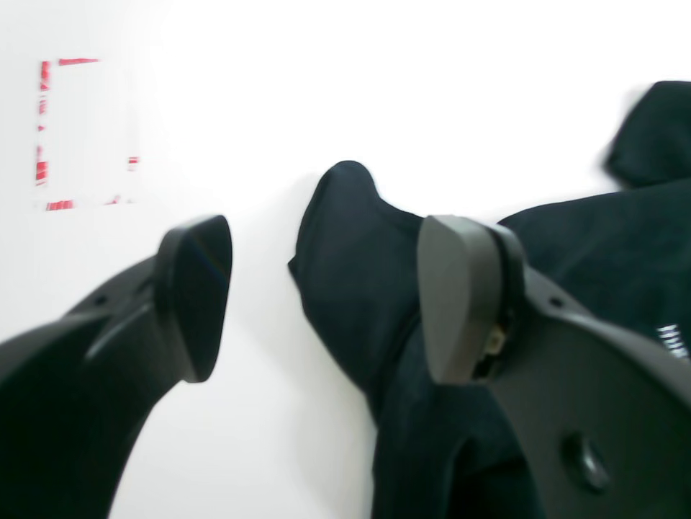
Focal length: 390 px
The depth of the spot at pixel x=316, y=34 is thirty-seven centimetres.
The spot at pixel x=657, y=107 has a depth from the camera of thirty-four centimetres.
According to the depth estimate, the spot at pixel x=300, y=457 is twenty-six centimetres from the camera.
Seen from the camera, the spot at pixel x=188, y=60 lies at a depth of thirty-six centimetres.
